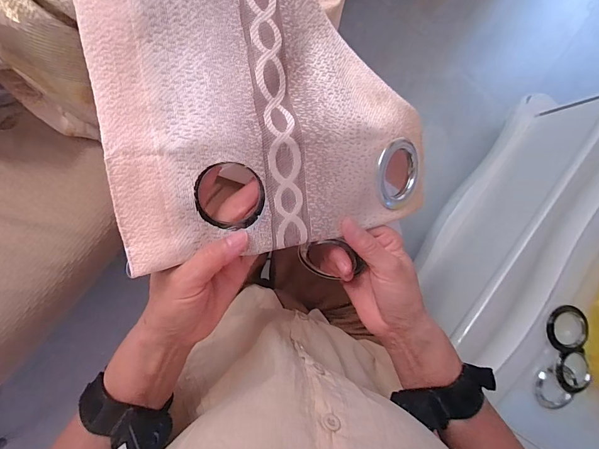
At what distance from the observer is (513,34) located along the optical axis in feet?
3.286

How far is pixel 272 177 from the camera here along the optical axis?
10.09 inches

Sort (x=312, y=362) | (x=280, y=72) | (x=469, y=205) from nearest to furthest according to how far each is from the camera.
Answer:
(x=280, y=72) < (x=312, y=362) < (x=469, y=205)

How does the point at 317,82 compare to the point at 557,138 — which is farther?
the point at 557,138

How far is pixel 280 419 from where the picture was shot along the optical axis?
0.738 feet

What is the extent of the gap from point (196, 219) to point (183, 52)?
113 millimetres

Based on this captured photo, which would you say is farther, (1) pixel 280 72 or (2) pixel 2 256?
(2) pixel 2 256

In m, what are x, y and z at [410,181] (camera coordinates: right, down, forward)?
(0.104, -0.041, 0.341)

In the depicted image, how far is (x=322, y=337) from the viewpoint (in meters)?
0.379

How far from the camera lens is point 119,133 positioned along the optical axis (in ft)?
0.715

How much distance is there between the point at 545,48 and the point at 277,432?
1.176 meters

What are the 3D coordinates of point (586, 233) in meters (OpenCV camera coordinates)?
(0.396, 0.013, 0.515)

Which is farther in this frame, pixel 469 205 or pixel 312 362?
pixel 469 205

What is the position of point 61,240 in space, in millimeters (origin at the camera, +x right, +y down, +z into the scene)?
(-303, 20, 430)

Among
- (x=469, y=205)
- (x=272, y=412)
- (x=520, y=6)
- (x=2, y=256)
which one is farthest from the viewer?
(x=520, y=6)

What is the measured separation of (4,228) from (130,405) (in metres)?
0.295

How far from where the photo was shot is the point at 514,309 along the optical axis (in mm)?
564

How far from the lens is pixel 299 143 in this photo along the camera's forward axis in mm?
262

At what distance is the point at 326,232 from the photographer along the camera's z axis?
291 millimetres

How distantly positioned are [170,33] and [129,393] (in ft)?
0.886

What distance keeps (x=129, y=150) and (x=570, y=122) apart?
85.6 cm

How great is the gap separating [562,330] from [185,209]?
21.86 inches

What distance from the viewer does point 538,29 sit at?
996mm
